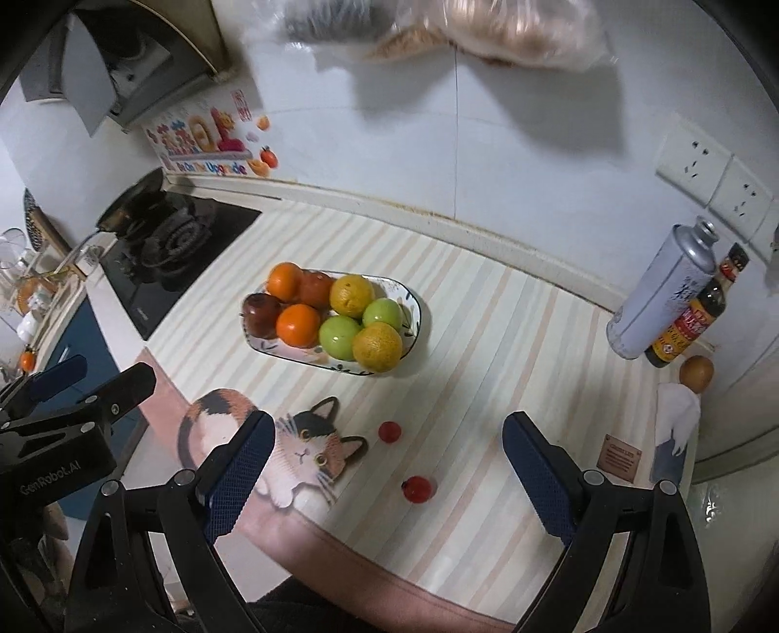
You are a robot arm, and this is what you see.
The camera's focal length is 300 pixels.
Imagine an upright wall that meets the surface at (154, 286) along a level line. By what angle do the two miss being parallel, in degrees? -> Around 89 degrees
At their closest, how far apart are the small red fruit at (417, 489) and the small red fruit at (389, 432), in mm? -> Around 50 mm
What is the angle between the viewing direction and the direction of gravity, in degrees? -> Around 34 degrees
